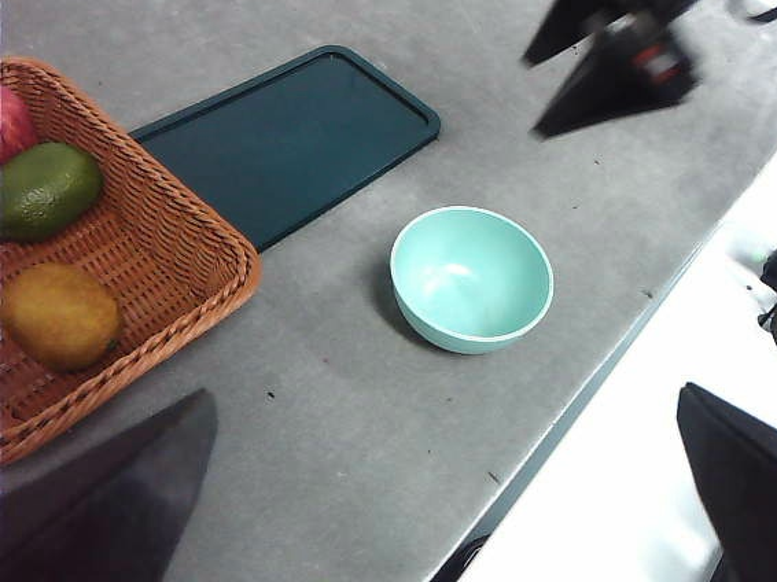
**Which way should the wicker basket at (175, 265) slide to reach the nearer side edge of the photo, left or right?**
left

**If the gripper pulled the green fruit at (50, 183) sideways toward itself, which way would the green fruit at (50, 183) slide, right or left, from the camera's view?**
right

